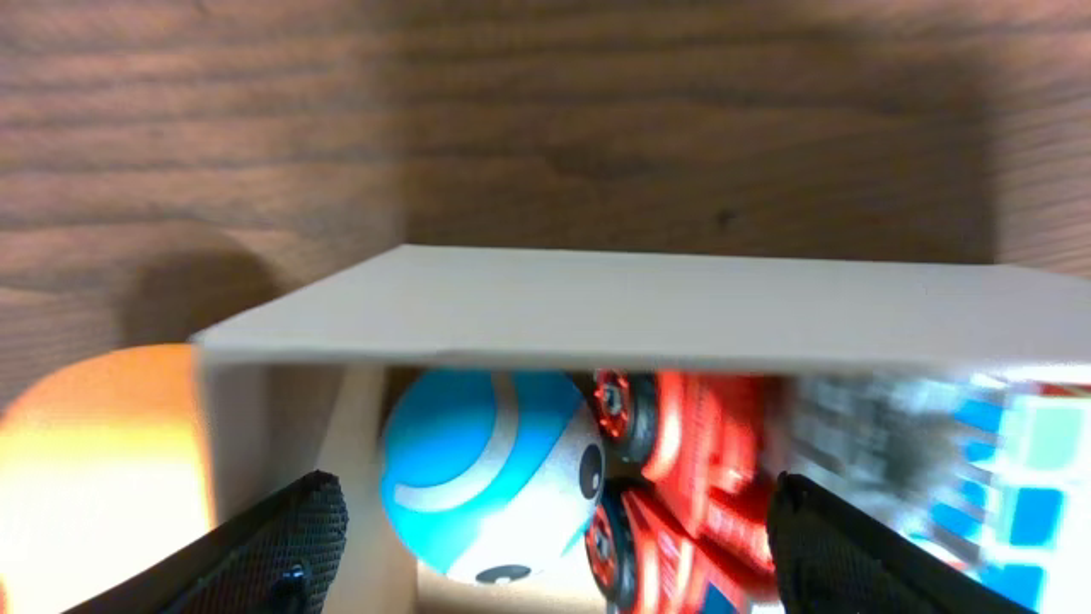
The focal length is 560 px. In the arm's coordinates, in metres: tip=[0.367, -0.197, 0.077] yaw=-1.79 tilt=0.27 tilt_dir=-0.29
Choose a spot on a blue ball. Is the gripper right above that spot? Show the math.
Blue ball: pixel (495, 463)
Spot straight below the gripper: (542, 445)
Error right in the picture ≈ -0.010 m
Error up in the picture ≈ -0.003 m
Picture right, in the arm's axes = (cos(yaw), sin(yaw)) = (cos(-1.79), sin(-1.79)) = (-0.217, -0.976)
Picture up, in the arm's axes = (-sin(yaw), cos(yaw)) = (0.976, -0.217)
Move = error right × picture right + error up × picture up = -0.010 × (-0.217, -0.976) + (-0.003) × (0.976, -0.217) = (-0.001, 0.010) m
Target = tip + move = (0.367, -0.197) + (-0.001, 0.010) = (0.366, -0.187) m
Length of the move = √((-0.001)² + 0.010²) = 0.010 m
Lined up (within 0.02 m)? 0.010 < 0.02, so yes
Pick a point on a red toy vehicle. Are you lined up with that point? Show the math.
Red toy vehicle: pixel (679, 432)
Spot straight below the gripper: (542, 445)
Error right in the picture ≈ 0.034 m
Error up in the picture ≈ -0.004 m
Picture right, in the arm's axes = (cos(yaw), sin(yaw)) = (cos(-1.79), sin(-1.79)) = (-0.217, -0.976)
Picture up, in the arm's axes = (-sin(yaw), cos(yaw)) = (0.976, -0.217)
Move = error right × picture right + error up × picture up = 0.034 × (-0.217, -0.976) + (-0.004) × (0.976, -0.217) = (-0.011, -0.032) m
Target = tip + move = (0.367, -0.197) + (-0.011, -0.032) = (0.356, -0.229) m
Length of the move = √((-0.011)² + (-0.032)²) = 0.034 m
Lined up (within 0.02 m)? 0.034 ≥ 0.02, so no
